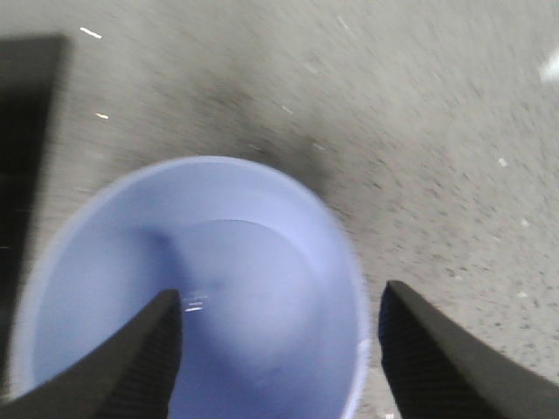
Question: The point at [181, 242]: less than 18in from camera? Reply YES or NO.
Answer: YES

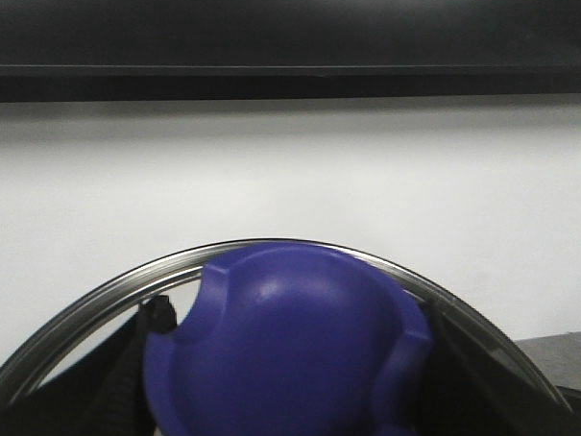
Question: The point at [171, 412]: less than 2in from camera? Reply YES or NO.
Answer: NO

